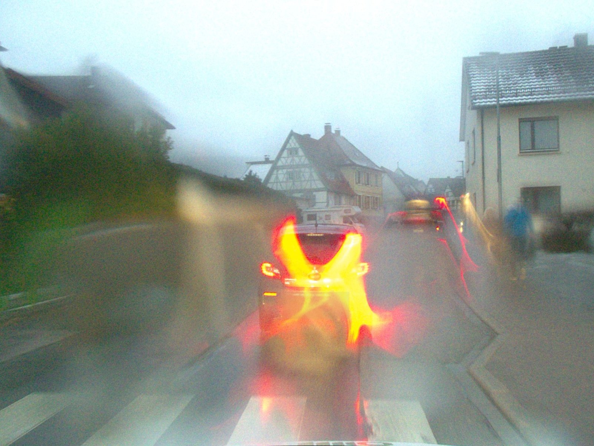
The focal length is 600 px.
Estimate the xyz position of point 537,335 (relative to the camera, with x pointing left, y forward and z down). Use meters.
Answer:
(-3.14, 7.75, 1.39)

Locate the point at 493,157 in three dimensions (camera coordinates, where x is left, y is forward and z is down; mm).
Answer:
(-8277, 25048, -2619)

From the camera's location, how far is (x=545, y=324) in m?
8.43

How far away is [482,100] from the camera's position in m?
25.2

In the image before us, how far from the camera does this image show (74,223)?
1607 centimetres

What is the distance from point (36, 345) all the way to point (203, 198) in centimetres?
1427

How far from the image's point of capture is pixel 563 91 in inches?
960

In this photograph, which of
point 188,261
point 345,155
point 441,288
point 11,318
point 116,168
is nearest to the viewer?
point 11,318

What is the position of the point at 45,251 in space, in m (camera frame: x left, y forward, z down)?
(6.63, 16.03, 0.70)

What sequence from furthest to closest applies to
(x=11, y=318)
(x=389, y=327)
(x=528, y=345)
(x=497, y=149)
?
1. (x=497, y=149)
2. (x=11, y=318)
3. (x=389, y=327)
4. (x=528, y=345)

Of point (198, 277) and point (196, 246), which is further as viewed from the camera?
point (196, 246)

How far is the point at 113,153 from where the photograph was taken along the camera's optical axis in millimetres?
17199

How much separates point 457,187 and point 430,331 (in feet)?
153

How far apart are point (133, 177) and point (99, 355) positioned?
4.74 metres

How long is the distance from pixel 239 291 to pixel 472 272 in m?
10.8

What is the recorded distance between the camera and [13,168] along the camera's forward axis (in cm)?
1593

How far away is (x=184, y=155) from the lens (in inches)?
794

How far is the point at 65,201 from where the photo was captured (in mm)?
15755

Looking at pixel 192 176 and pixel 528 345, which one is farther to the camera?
pixel 192 176

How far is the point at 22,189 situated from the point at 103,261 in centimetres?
273

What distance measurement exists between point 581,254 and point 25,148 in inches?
643

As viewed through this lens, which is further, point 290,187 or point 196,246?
point 290,187

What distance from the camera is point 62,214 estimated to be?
1581 cm
